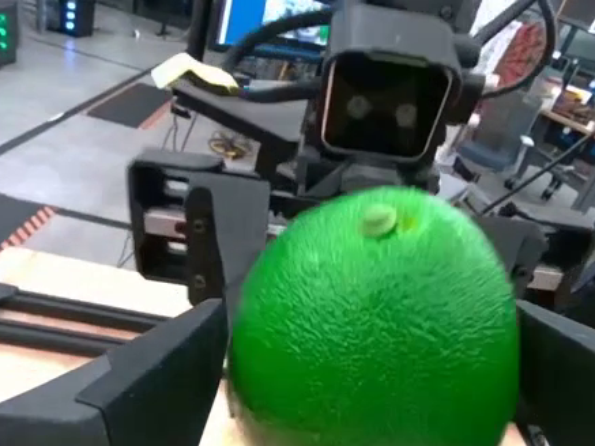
Input: How far are the pincers' tips from the green fruit located at 376,347?
A) 0.029 meters
B) 0.055 meters
C) 0.016 meters
Output: A)
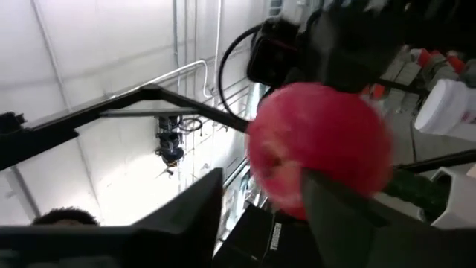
Input: How far are the pincers' tips from the round red toy apple located at 317,130?
A) 0.008 meters
B) 0.016 meters
C) 0.068 meters
D) 0.033 meters
Output: D)
